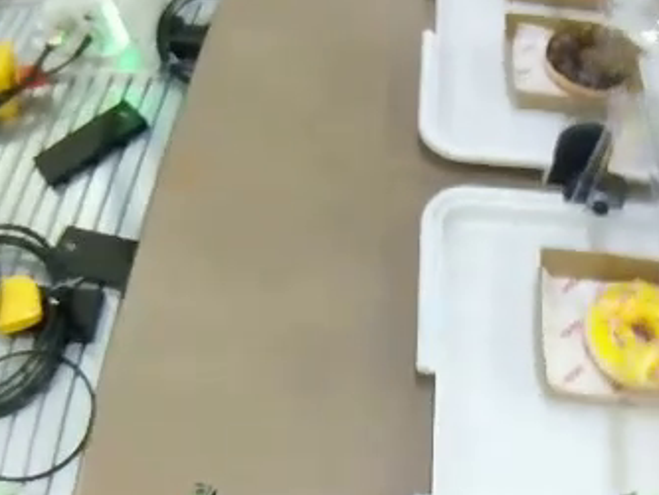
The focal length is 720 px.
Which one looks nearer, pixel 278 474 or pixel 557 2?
pixel 278 474

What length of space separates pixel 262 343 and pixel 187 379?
68mm

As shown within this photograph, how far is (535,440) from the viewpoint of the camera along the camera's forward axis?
517 mm

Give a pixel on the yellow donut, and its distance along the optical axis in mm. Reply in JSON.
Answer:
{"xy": [634, 331], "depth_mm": 538}

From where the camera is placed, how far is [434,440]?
20.04 inches

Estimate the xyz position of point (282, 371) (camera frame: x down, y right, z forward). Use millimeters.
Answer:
(98, -38, 563)

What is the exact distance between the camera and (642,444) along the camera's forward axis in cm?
50.9

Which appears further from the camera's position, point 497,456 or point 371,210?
point 371,210

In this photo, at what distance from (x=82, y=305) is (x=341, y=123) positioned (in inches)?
13.32

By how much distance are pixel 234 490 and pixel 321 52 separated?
0.48 m

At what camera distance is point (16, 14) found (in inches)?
42.00

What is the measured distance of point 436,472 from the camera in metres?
0.50

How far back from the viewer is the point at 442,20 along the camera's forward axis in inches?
30.75

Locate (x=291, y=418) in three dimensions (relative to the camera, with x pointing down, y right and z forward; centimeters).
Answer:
(13.1, -3.0, 54.2)

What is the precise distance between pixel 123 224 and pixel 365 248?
344mm

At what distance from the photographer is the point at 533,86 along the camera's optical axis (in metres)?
0.73

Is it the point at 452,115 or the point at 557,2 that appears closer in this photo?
the point at 452,115

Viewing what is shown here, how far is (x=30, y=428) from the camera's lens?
2.266 ft
